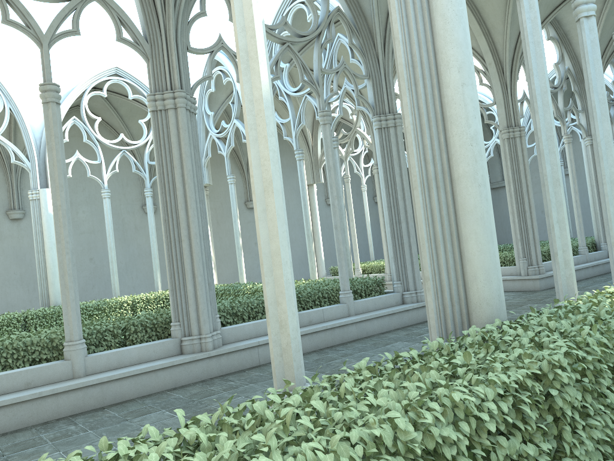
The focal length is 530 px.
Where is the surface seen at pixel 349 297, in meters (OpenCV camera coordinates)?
(0.75, 1.18, 9.40)

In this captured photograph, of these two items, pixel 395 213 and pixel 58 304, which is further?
pixel 58 304

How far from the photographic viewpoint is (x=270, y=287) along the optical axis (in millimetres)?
3007

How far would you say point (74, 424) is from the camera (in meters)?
5.78

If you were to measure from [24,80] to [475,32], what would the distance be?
13.0 meters

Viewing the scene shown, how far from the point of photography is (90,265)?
1901 centimetres

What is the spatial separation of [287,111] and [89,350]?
13725 mm

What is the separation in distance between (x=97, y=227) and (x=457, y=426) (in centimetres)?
1892

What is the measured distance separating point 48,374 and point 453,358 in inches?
209

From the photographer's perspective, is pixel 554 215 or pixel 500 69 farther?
pixel 500 69

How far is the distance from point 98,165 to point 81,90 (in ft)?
15.5

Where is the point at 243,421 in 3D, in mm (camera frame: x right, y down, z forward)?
(-273, 823, 2299)

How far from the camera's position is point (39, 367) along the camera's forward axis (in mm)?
6314

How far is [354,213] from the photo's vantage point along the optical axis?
27.2m

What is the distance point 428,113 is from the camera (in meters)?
3.93

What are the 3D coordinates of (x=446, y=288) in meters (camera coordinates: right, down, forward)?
(1.01, 0.42, 3.86)

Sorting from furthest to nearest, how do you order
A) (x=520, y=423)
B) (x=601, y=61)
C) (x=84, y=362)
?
(x=84, y=362) → (x=601, y=61) → (x=520, y=423)

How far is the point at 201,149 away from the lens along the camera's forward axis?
1666 cm

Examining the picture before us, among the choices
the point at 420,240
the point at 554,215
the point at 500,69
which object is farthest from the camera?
the point at 500,69

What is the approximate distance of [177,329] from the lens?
7431 millimetres

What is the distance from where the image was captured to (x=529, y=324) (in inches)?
145

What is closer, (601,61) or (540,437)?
(540,437)

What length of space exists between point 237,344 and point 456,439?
591 cm
